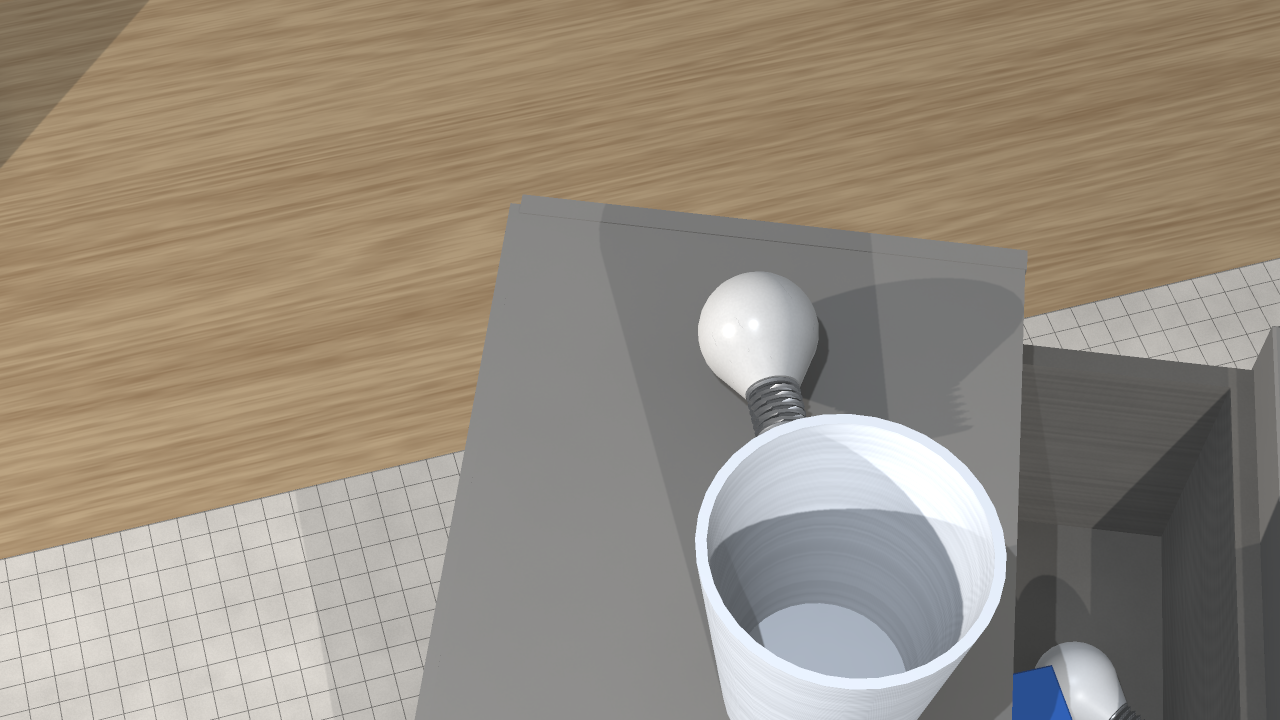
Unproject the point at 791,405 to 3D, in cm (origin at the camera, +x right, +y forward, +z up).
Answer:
(4.6, 68.2, -1.4)

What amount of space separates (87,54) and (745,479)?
196.7 cm

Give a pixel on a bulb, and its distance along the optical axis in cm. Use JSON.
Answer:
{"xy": [761, 343], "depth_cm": 68.5}

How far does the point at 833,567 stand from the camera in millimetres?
656

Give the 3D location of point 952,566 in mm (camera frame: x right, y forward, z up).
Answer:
(85, 618, -56)

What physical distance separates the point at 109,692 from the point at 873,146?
143.1 cm

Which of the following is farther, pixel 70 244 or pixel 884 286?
pixel 70 244

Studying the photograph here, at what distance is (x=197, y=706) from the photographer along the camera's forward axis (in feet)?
3.673

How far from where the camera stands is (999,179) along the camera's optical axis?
2.381 meters

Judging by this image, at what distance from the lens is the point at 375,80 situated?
2.430 m

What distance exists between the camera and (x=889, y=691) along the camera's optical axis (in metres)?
0.570

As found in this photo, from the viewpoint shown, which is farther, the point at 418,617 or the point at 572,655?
the point at 418,617

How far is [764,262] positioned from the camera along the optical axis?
0.742m

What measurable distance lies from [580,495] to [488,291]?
160.2 cm

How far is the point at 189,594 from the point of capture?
3.783ft

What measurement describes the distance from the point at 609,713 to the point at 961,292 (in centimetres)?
18.8

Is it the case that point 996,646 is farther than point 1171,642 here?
No

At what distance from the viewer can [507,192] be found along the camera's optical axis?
2353 mm
